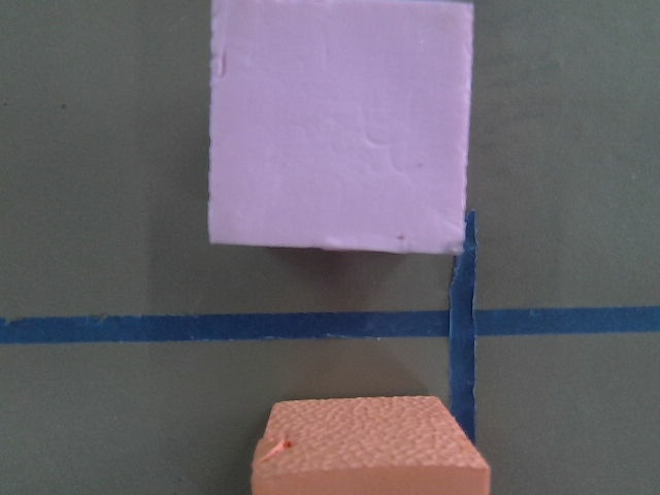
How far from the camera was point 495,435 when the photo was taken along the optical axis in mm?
177

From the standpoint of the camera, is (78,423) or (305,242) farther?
(78,423)

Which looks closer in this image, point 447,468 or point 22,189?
point 447,468

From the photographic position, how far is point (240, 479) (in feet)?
0.581

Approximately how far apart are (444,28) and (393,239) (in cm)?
5.0

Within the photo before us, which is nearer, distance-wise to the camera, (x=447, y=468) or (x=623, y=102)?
(x=447, y=468)

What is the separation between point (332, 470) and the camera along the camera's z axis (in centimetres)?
11.6

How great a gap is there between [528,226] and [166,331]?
0.137 meters

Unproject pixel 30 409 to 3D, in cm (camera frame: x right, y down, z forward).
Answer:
(-11.0, 5.9, 17.5)

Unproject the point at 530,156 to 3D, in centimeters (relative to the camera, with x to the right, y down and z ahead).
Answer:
(7.2, -3.4, 17.2)

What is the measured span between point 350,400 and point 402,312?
0.118 feet

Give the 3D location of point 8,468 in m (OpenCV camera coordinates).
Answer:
(-0.119, 0.081, 0.176)

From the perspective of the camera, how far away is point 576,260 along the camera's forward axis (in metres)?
0.174

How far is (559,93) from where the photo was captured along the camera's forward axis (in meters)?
0.171

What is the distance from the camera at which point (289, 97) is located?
0.112 metres

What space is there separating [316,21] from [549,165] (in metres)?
0.105

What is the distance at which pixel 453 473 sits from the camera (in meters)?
0.116

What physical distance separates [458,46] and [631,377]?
14.1 cm

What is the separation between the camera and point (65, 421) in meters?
0.175

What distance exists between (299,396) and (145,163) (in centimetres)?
10.1

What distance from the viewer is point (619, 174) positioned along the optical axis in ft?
0.568
